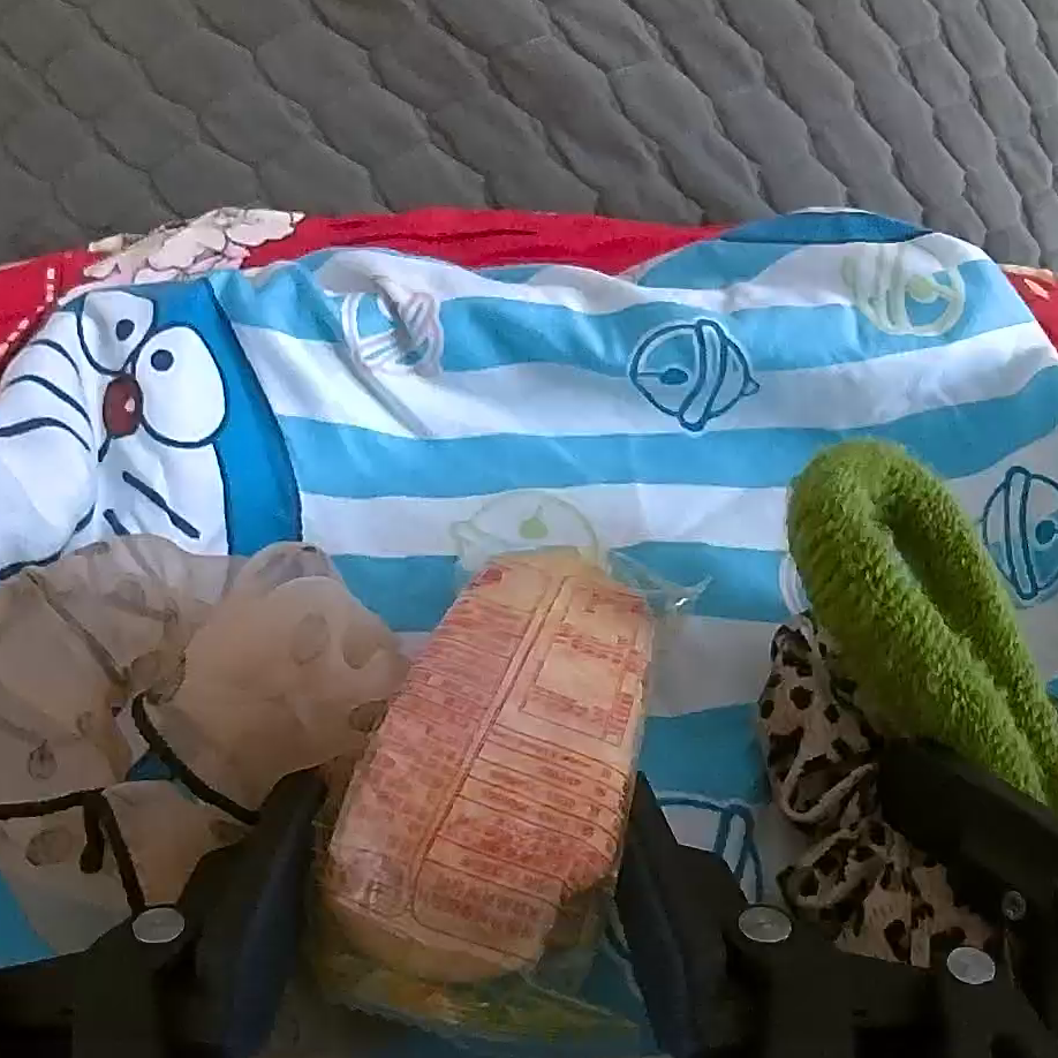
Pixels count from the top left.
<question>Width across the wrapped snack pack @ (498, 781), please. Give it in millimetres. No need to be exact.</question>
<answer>39 mm</answer>
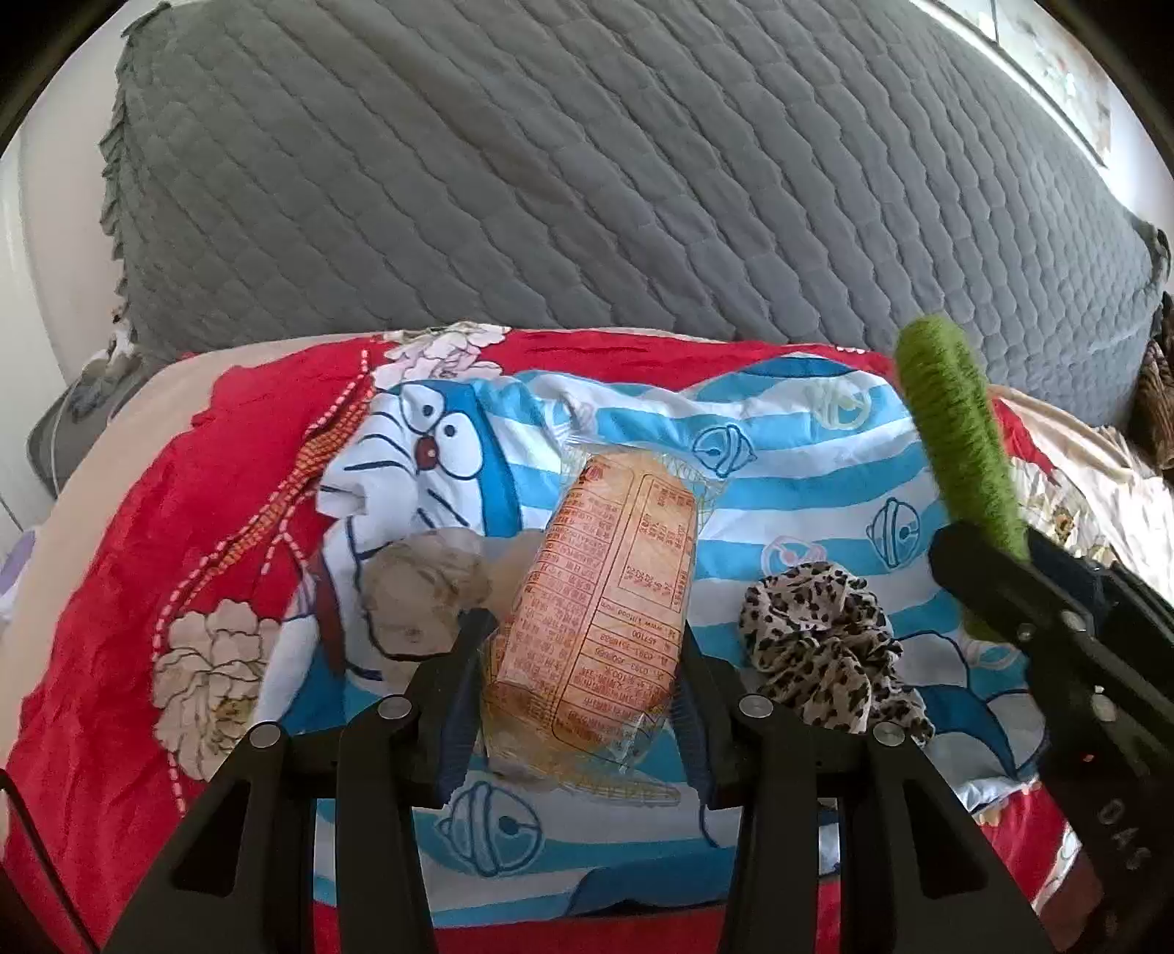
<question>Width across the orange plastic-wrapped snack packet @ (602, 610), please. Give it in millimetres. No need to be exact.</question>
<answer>41 mm</answer>
